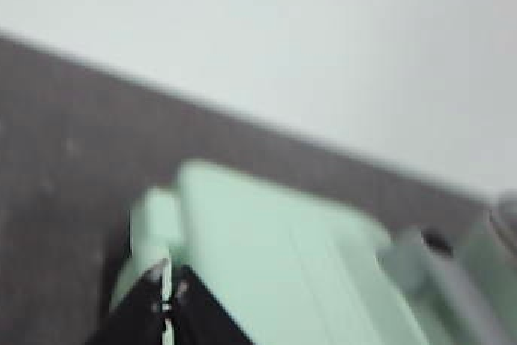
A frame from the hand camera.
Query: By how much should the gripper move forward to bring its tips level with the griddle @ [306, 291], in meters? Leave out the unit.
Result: 0.218
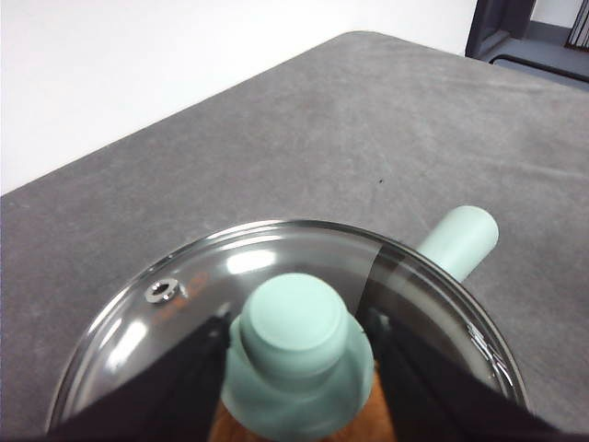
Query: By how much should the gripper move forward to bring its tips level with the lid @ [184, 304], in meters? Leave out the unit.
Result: 0.047
